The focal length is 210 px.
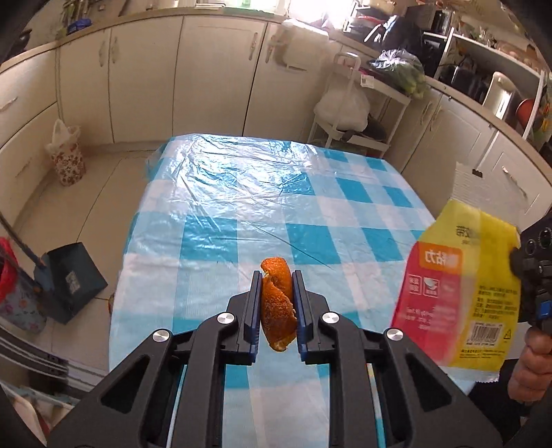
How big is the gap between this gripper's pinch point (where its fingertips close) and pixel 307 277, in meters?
0.081

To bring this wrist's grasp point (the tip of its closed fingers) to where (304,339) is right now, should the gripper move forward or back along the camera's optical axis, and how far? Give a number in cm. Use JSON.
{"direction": "back", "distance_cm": 6.2}

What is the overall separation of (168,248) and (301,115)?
0.998 meters

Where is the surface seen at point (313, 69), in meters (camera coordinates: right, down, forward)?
(0.178, -0.714, 0.778)

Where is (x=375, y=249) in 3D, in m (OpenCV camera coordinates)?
(0.130, 0.033, 0.252)

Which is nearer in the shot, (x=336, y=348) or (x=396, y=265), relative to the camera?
(x=336, y=348)

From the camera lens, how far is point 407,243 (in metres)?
0.276

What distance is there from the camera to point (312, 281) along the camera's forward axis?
0.658 feet

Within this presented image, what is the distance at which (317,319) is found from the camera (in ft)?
0.257

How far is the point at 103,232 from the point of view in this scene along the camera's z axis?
614 mm

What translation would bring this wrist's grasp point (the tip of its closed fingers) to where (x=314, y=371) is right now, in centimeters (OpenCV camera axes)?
(3.3, 8.3, 0.7)

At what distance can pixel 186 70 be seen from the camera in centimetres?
70.7

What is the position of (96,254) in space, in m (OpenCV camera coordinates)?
(-0.629, 0.108, 0.548)

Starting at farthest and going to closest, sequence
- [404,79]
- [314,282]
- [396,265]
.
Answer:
[404,79] > [396,265] > [314,282]

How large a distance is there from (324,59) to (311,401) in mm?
1105

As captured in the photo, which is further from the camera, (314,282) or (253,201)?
(253,201)

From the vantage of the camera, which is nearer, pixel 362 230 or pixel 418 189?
pixel 362 230

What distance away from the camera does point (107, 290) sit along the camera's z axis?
486mm

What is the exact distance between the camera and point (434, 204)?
0.730 m

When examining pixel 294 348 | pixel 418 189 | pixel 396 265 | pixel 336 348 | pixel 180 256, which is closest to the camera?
pixel 336 348

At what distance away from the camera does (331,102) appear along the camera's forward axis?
0.769 m

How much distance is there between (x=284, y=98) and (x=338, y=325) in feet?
3.411

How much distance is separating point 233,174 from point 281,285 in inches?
8.23

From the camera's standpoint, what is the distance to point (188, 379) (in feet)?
0.145

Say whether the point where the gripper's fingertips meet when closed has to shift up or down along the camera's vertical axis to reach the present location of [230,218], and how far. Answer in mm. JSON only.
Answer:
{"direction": "up", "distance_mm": 41}

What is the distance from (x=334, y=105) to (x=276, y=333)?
2.957 feet

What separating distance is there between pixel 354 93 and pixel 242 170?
701 mm
